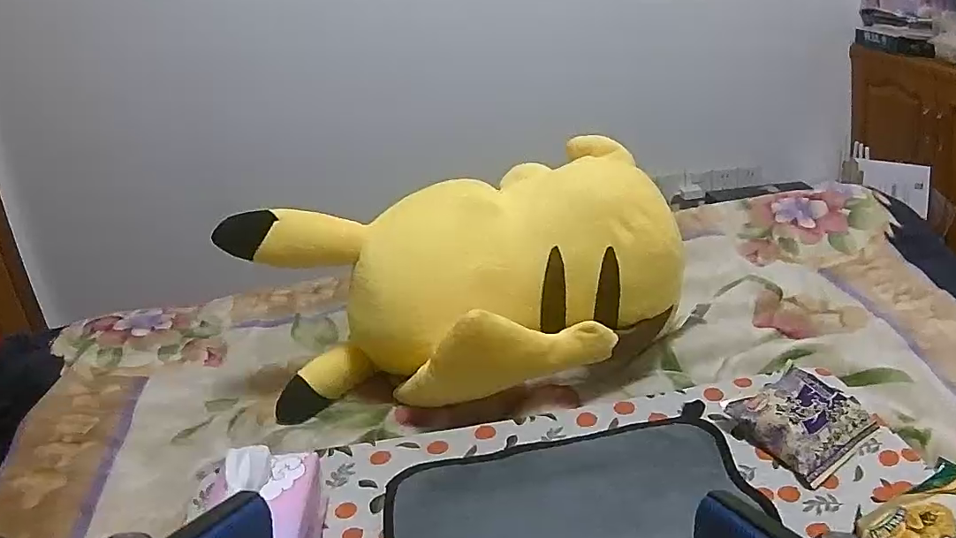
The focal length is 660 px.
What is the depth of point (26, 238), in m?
1.619
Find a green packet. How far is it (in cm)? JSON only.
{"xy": [950, 508], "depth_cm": 41.4}
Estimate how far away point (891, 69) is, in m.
1.498
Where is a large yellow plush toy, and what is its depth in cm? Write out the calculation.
Position in the image: (479, 289)
Edges: (434, 185), (482, 397)
Span in pixels = √((482 - 434)² + (397 - 185)²) = 217 px
Actual span ≈ 24.4 cm
Depth = focal length · actual span / span in pixels = 660 · 24.4 / 217 = 74.2 cm
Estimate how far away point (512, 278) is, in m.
0.700
